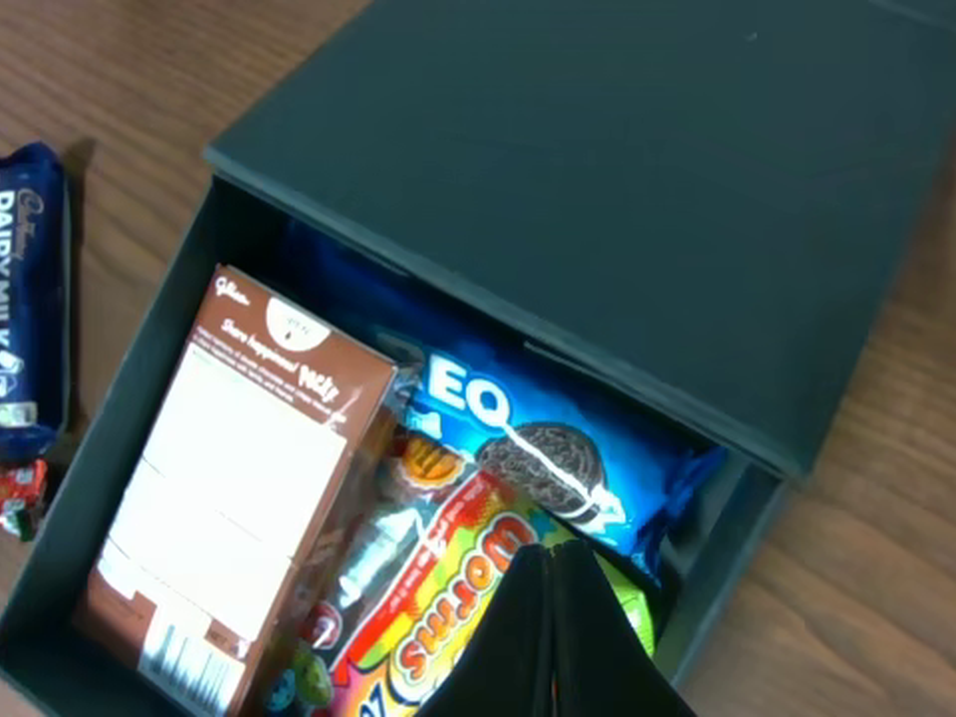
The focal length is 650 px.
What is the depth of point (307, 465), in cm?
20.7
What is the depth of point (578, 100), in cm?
21.2
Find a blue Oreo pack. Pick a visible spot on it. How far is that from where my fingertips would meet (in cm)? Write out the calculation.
Where the fingertips would meet: at (542, 592), depth ≈ 9.5 cm
Blue Oreo pack: at (610, 469), depth ≈ 20.3 cm
Ahead = object depth − fingertip depth = 20.3 − 9.5 = 10.8 cm
Right of the fingertips ≈ 2.1 cm
Down from the fingertips ≈ 0.1 cm
Total distance = √(ahead² + right² + down²) = √(10.8² + 2.1² + 0.1²) = 11.0 cm
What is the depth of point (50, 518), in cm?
20.8
